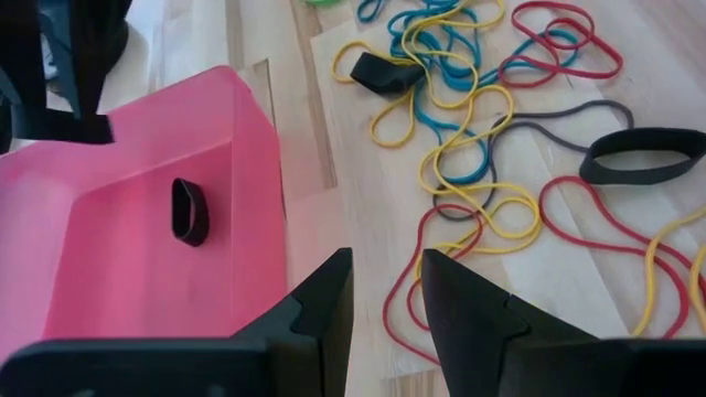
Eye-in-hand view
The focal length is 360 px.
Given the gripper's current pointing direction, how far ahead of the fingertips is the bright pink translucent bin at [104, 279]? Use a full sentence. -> The along-axis distance from the fingertips to the bright pink translucent bin at [104, 279] works out to 16 centimeters.
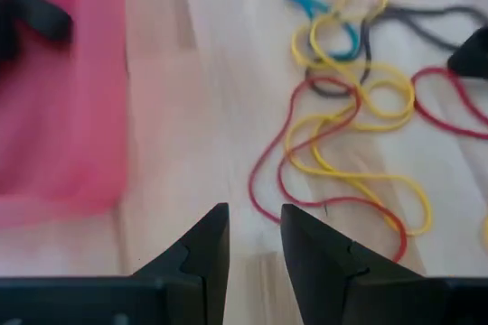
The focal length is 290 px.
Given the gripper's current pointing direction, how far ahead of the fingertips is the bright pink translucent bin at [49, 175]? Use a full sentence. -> The along-axis distance from the fingertips to the bright pink translucent bin at [49, 175] works out to 5 centimeters.
